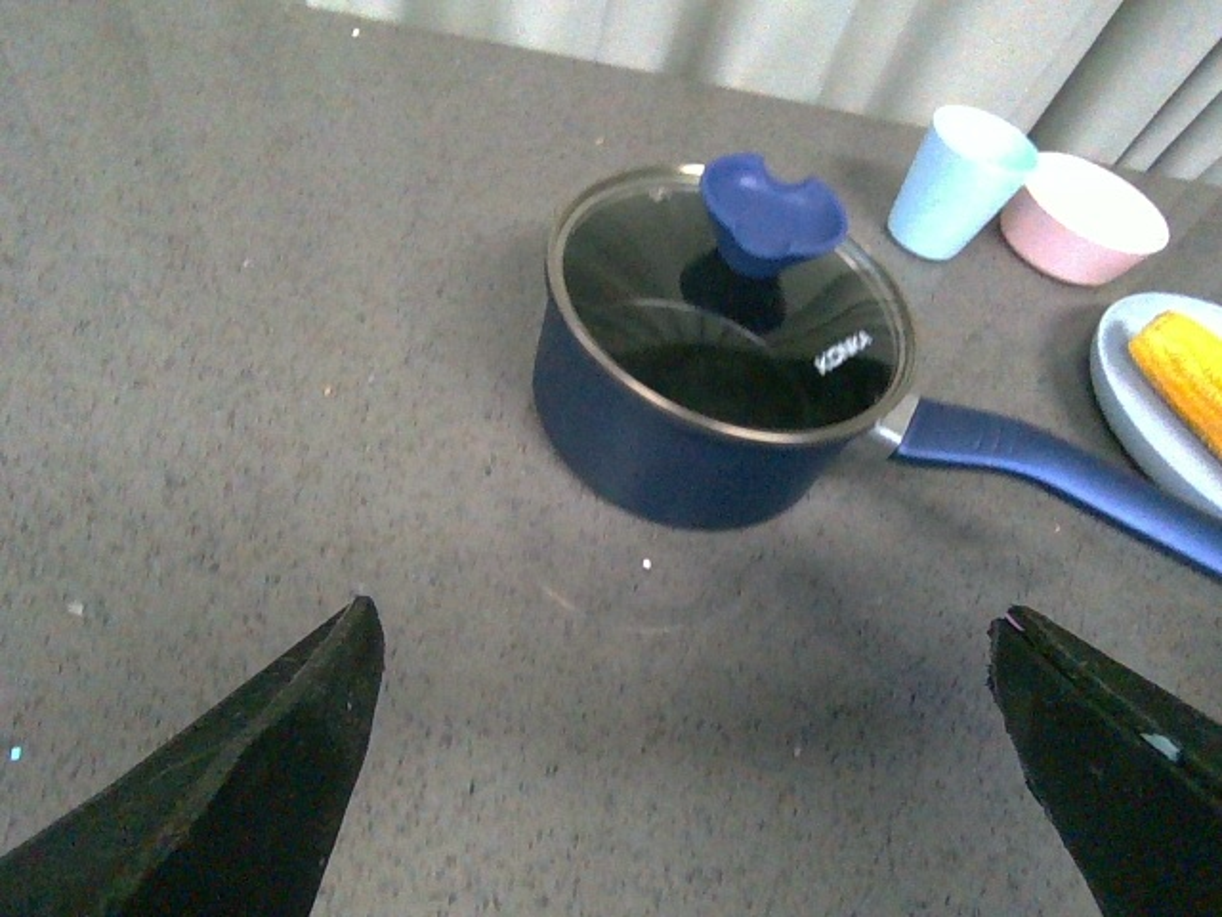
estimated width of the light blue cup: 6.6 centimeters
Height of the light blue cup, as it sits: 8.1 centimeters
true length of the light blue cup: 10.6 centimeters
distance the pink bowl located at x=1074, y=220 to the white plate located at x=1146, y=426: 23.7 centimeters
